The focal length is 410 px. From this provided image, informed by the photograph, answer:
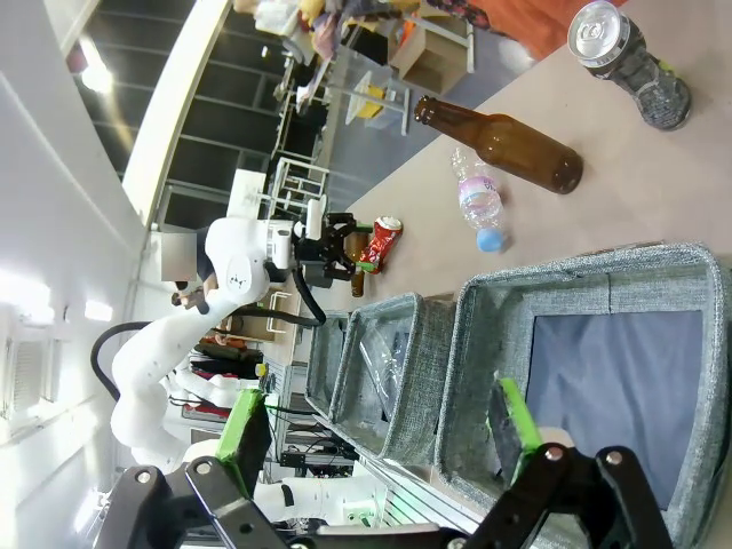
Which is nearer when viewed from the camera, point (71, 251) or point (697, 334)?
point (697, 334)

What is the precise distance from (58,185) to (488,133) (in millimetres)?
3157

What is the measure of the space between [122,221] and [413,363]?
4.774 meters

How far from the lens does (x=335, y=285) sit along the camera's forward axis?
1215 millimetres

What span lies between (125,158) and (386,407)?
19.742 feet

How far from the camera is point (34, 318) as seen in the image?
229.2 centimetres

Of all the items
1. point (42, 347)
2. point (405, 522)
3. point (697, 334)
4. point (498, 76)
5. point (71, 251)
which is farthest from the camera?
point (71, 251)

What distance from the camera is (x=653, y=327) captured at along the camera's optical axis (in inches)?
11.19

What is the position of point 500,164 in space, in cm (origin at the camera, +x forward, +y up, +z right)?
(38.6, 11.7, 13.2)

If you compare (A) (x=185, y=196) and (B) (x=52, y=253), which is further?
(A) (x=185, y=196)

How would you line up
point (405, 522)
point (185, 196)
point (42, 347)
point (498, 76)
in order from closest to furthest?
point (405, 522) < point (498, 76) < point (42, 347) < point (185, 196)

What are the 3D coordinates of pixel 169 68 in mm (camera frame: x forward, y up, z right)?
(5279, 3289, -3029)

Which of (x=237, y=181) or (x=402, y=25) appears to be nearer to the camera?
(x=402, y=25)

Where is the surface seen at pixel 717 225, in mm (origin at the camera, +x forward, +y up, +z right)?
(241, 45, 277)

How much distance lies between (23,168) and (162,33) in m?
4.770

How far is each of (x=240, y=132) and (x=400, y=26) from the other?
154.43 inches

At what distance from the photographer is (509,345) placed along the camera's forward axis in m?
0.446

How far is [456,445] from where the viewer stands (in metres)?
0.422

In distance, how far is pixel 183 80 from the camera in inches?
211.13

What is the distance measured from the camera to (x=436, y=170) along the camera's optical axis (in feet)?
2.412

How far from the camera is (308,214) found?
75.2 centimetres

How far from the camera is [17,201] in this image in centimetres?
184.0

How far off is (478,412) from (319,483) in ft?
2.298
